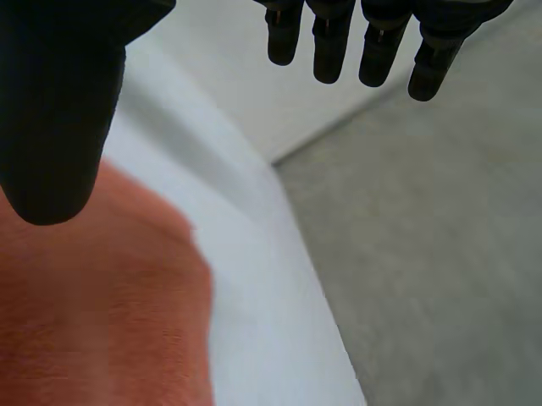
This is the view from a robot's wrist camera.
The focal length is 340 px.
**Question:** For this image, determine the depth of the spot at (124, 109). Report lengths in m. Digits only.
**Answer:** 0.385

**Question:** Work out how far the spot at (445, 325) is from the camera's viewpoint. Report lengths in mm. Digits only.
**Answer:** 534

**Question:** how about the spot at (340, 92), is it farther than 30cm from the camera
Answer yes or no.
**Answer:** Yes.

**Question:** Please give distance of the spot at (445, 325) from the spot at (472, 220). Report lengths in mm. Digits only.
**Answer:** 188

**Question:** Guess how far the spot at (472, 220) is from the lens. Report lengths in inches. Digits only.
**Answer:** 23.0

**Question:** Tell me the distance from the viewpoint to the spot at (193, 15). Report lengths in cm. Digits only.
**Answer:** 59.2

